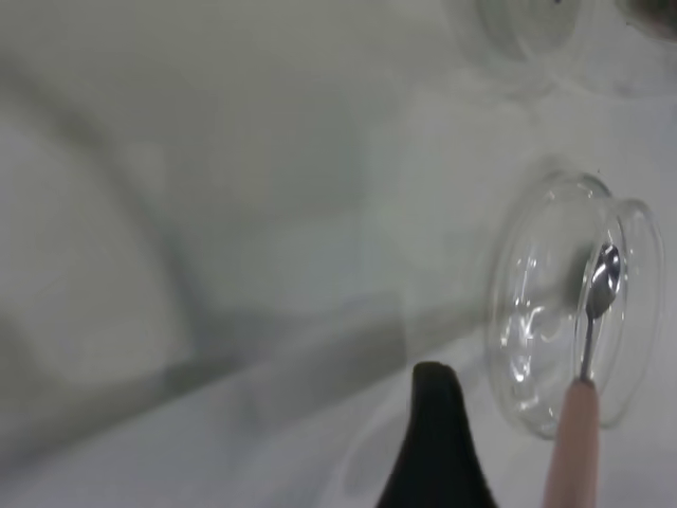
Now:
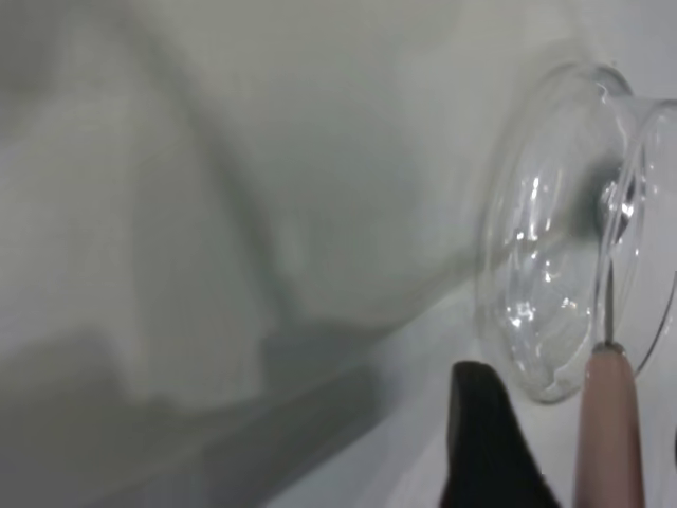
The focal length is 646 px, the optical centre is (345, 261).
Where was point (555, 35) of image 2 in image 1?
[546, 151]
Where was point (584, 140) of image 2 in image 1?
[572, 228]
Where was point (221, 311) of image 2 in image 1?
[312, 327]
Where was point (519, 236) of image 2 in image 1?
[518, 298]
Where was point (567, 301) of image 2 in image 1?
[562, 356]
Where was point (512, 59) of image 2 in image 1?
[512, 168]
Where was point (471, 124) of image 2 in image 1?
[481, 213]
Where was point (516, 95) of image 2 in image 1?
[515, 194]
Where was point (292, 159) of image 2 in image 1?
[359, 232]
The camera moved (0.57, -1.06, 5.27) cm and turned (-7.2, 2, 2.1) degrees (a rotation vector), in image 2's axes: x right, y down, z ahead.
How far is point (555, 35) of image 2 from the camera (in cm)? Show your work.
Same point in image 1: (546, 151)
Lens distortion: small
With the camera's turn undone = (546, 151) rotated by (7.2, -2, -2.1) degrees = (521, 60)
Parallax in x = 521 - 555 = -34 px
Pixels from centre = 521 - 345 = 176 px
Depth = (focal length * move right - pixels from centre * move ahead) / parallax = (646 * 0.57 - 176 * 5.27) / (-34) = (368.22 - 927.52) / (-34) = -559.3 / (-34) = 16.4 cm
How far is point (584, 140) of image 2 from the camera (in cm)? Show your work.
Same point in image 1: (572, 228)
Lens distortion: small
With the camera's turn undone = (572, 228) rotated by (7.2, -2, -2.1) degrees = (547, 139)
Parallax in x = 547 - 584 = -37 px
Pixels from centre = 547 - 345 = 202 px
Depth = (focal length * move right - pixels from centre * move ahead) / parallax = (646 * 0.57 - 202 * 5.27) / (-37) = (368.22 - 1064.54) / (-37) = -696.32 / (-37) = 18.8 cm
